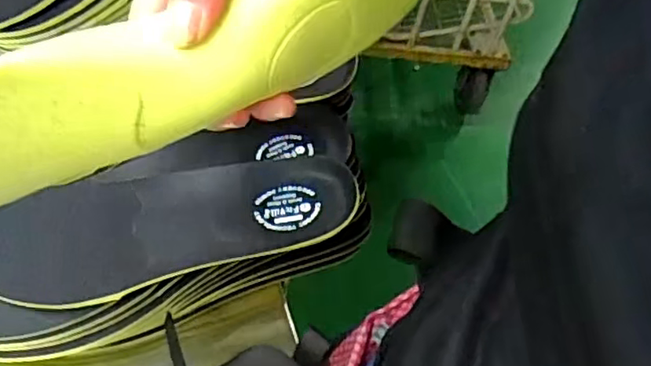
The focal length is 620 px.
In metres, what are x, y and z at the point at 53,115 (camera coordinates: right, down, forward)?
(-0.085, -0.021, 0.180)

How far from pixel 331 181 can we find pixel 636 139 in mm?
238

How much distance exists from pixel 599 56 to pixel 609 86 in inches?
0.42

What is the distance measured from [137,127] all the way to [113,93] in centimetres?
1.6

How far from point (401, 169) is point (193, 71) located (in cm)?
141.7

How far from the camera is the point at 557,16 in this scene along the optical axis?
1685 millimetres

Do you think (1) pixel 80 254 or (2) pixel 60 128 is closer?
(2) pixel 60 128

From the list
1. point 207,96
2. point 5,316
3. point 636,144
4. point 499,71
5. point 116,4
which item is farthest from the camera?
point 499,71

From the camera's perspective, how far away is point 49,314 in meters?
0.373

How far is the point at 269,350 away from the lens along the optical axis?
12.45 inches

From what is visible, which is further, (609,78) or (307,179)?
(307,179)

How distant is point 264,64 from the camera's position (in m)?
0.219

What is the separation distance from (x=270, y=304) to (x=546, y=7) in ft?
4.646

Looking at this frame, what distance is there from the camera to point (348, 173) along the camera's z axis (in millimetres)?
395

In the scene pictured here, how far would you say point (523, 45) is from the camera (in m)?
1.717

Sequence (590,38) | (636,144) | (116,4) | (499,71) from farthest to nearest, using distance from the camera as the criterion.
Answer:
(499,71) → (116,4) → (590,38) → (636,144)

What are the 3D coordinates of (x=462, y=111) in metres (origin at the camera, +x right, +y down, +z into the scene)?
(0.378, -0.206, 1.828)

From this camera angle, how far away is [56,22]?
454mm

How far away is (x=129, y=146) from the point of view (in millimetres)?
208

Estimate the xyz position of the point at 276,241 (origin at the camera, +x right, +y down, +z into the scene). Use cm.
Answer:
(-3.2, 3.6, 38.1)

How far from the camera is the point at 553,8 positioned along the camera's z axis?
166.5 cm

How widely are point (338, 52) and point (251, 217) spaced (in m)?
0.173
